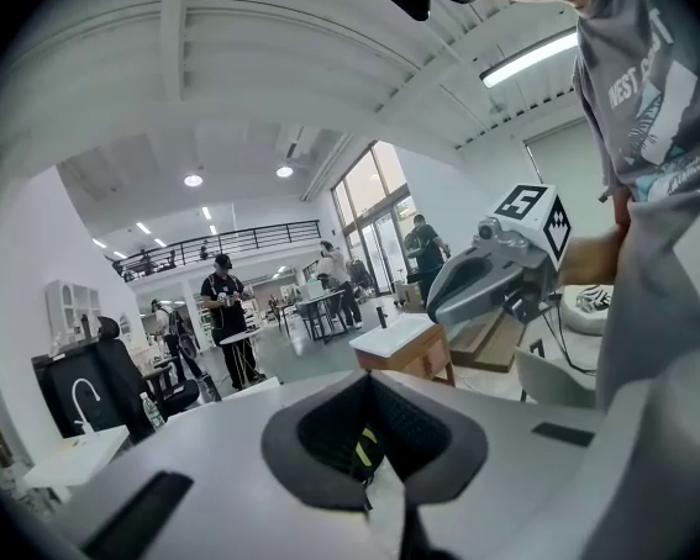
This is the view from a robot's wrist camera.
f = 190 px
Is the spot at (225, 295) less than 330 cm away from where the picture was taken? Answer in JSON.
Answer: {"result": true}
